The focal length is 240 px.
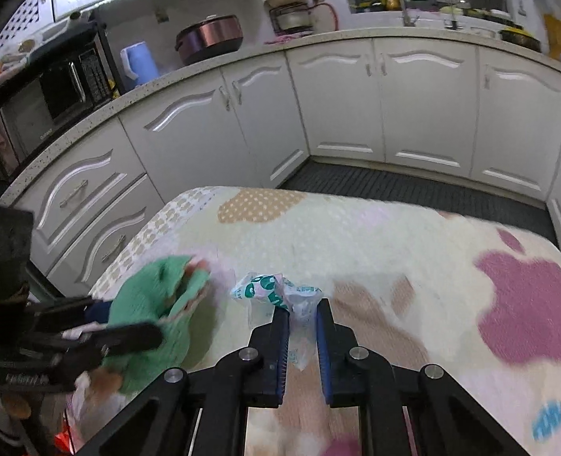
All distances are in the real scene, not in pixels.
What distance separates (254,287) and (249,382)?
0.160 feet

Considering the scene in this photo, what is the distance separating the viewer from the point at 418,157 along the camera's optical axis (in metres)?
1.033

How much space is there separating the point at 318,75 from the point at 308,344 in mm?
1250

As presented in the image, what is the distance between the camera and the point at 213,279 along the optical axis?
23.8 centimetres

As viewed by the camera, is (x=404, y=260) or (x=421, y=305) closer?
(x=421, y=305)

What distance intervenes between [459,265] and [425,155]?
3.543ft

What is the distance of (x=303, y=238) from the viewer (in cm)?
24.3

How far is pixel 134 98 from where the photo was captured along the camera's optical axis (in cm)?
55.9

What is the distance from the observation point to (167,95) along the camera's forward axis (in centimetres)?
66.2

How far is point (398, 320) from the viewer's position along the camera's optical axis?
15.3cm

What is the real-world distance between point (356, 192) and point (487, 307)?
41.56 inches

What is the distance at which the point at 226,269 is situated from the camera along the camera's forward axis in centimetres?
24.3

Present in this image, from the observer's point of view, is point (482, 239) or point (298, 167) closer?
point (482, 239)

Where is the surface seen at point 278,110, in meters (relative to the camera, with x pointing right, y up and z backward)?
(-0.015, 0.586, -1.123)

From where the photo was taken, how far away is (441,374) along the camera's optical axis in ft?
0.183

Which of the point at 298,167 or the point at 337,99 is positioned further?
the point at 298,167

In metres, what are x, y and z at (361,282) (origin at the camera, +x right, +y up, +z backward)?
(0.065, -0.044, -0.187)
